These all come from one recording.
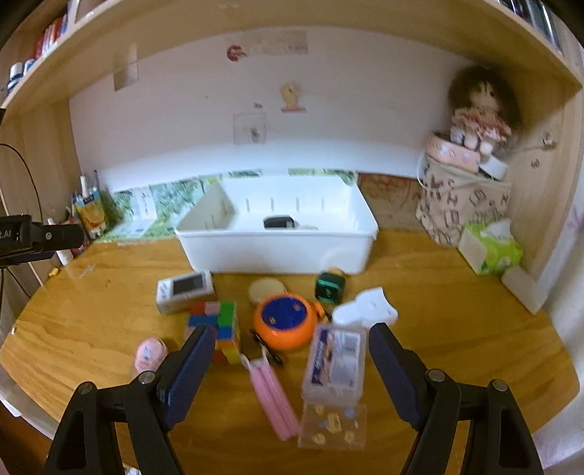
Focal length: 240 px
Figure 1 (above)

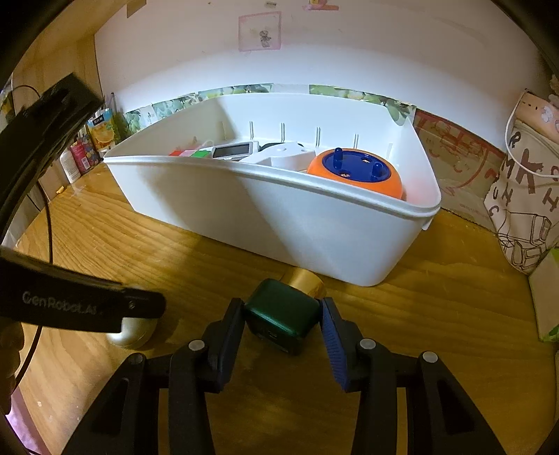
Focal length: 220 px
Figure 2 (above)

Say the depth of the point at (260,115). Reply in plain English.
Estimated at 30.6 centimeters.
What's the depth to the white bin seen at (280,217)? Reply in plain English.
12.6 centimeters.
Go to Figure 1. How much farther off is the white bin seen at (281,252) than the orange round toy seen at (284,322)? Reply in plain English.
It's 9.1 centimeters deeper.
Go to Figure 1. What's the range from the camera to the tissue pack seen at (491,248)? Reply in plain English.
32.3 centimeters from the camera.
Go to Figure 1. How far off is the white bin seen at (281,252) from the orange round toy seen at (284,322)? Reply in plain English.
Approximately 11.5 centimeters.
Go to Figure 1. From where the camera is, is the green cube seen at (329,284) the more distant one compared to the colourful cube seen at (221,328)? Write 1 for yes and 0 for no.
1
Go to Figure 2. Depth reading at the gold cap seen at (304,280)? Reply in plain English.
Roughly 12.4 centimeters.
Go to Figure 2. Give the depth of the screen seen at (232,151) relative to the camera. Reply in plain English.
Roughly 25.9 centimeters.
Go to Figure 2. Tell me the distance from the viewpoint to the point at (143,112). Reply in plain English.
It's roughly 36.9 centimeters from the lens.
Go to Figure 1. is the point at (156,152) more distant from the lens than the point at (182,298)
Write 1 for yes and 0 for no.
1
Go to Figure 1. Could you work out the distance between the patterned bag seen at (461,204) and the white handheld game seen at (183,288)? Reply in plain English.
That's roughly 50.5 centimeters.
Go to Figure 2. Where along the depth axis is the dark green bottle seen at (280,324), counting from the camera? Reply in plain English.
It's roughly 10.0 centimeters from the lens.
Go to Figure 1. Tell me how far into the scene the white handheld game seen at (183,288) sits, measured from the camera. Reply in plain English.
Depth: 31.5 centimeters.
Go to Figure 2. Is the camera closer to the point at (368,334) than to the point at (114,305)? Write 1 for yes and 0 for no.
0
